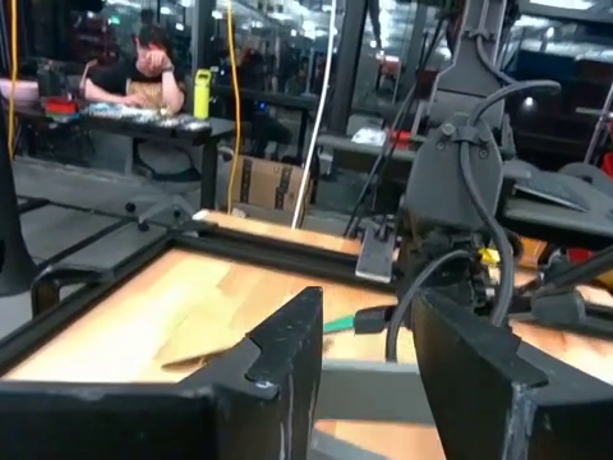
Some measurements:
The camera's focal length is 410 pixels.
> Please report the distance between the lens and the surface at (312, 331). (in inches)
3.4 inches
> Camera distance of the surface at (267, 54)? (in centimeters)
334.1 centimeters
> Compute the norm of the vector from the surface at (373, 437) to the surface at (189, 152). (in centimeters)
241.3 centimeters
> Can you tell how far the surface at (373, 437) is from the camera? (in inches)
13.6 inches
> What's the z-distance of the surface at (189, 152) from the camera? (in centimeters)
254.0 centimeters
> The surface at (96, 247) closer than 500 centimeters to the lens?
Yes
